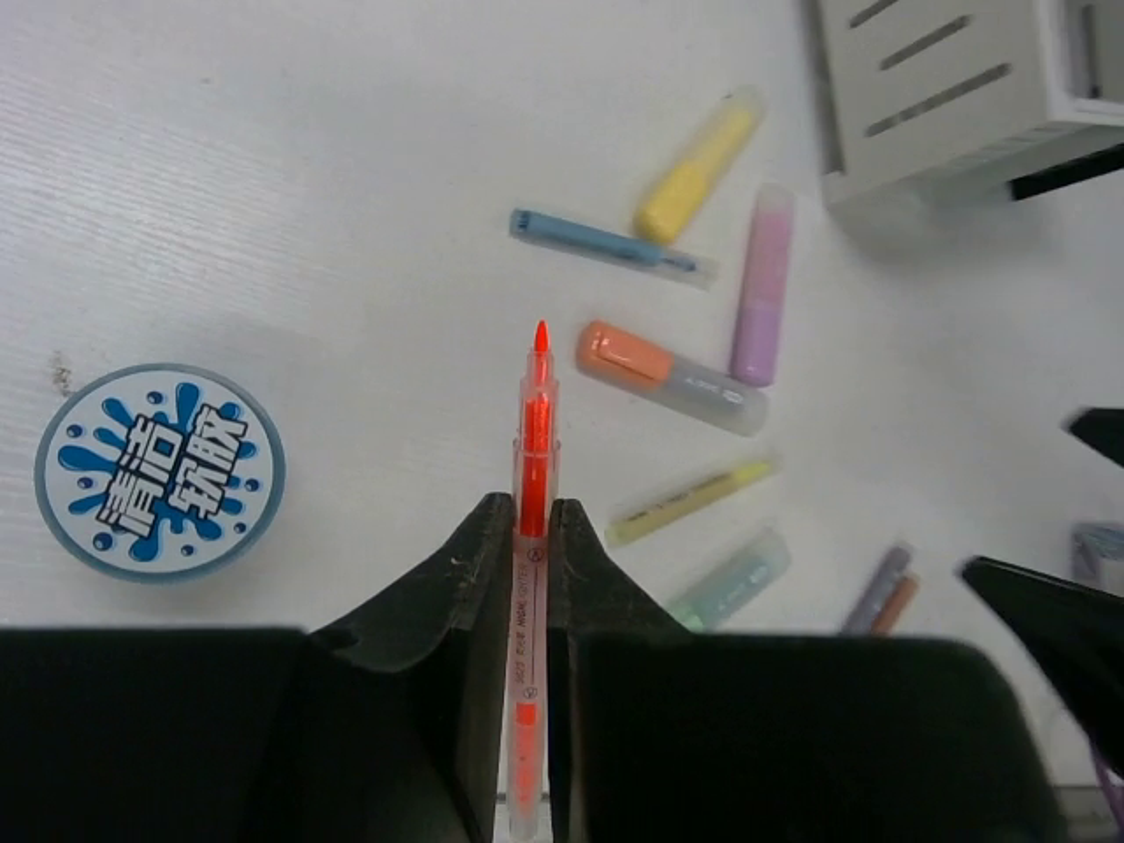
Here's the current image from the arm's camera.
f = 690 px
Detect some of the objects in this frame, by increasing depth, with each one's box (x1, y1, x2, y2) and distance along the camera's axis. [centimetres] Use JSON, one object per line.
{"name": "round blue white coaster", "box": [35, 364, 286, 581], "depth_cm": 19.3}
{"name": "blue pen", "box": [509, 209, 715, 288], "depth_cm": 31.7}
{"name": "orange marker", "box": [576, 321, 767, 436], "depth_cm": 32.4}
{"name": "yellow highlighter", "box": [606, 457, 778, 548], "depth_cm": 34.8}
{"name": "yellow highlighter", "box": [634, 86, 764, 246], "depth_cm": 34.9}
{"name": "white plastic basket", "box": [808, 0, 1124, 213], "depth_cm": 35.2}
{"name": "purple marker", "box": [731, 184, 796, 388], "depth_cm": 37.0}
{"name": "dark gray marker", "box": [839, 544, 911, 636], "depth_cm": 43.2}
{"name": "orange marker", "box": [871, 576, 919, 636], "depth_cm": 43.5}

